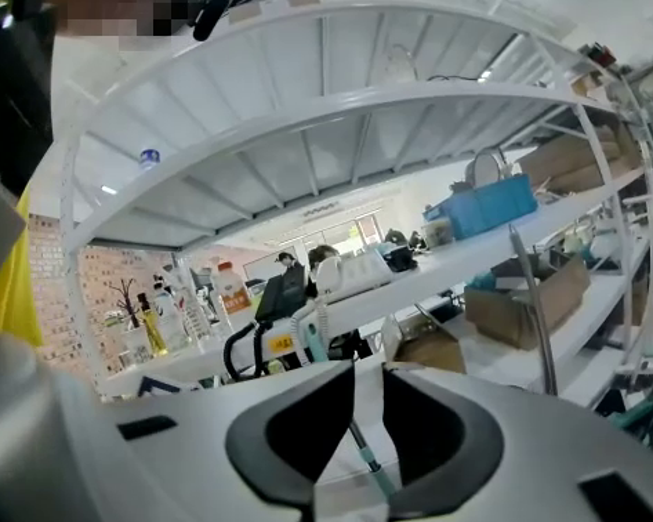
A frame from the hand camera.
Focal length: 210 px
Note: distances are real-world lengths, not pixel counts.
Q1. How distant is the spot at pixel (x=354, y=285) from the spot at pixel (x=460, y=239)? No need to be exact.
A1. 44 cm

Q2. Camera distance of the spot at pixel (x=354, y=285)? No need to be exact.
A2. 41 cm

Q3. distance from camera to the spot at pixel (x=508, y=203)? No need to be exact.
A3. 55 cm

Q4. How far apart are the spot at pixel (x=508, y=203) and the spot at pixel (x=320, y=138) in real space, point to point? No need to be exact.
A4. 67 cm

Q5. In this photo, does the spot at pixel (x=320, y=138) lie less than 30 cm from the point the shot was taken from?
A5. nope

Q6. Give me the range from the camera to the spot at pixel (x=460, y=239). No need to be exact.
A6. 60 cm

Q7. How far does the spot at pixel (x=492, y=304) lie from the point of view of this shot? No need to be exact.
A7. 56 cm

